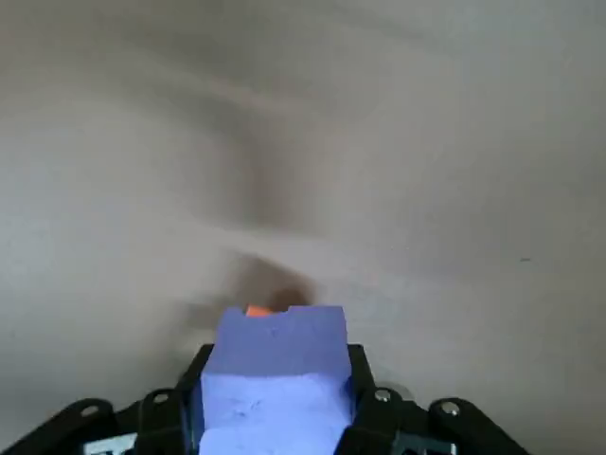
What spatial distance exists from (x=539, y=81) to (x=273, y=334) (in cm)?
28.7

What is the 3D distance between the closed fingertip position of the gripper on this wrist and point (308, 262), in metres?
0.154

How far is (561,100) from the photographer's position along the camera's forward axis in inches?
11.35

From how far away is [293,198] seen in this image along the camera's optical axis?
0.296 m

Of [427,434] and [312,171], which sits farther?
[312,171]

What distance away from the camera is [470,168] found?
11.69 inches

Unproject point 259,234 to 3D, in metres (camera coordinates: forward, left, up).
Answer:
(0.301, 0.036, -0.004)

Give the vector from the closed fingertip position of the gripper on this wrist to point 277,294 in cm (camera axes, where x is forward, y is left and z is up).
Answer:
(15.6, 1.4, -0.1)

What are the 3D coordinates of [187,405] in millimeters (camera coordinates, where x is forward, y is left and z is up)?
(109, 35, -53)

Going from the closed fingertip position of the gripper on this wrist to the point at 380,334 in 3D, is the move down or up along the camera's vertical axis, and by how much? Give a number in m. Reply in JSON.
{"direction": "down", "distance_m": 0.038}

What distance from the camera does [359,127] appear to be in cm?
28.7

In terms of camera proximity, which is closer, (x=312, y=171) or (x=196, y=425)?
(x=196, y=425)

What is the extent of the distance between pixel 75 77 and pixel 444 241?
0.317 metres

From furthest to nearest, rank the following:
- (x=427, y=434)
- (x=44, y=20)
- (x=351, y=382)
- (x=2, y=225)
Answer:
(x=2, y=225)
(x=44, y=20)
(x=351, y=382)
(x=427, y=434)

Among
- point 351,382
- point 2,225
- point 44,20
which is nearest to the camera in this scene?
point 351,382

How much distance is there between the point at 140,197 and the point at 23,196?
0.092 m

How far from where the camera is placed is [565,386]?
0.342 m

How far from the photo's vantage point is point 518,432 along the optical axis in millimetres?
351

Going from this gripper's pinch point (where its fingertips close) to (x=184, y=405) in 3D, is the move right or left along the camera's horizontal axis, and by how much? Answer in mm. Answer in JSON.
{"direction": "left", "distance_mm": 27}

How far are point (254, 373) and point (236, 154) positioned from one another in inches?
7.86

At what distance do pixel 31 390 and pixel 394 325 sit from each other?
324 mm

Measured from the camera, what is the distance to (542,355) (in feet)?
1.098

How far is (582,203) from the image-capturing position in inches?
12.07

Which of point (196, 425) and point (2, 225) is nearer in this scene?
point (196, 425)

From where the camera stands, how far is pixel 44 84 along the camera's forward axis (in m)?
0.271

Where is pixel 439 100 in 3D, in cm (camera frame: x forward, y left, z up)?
(28.5, -10.6, 10.0)

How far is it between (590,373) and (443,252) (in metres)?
0.190
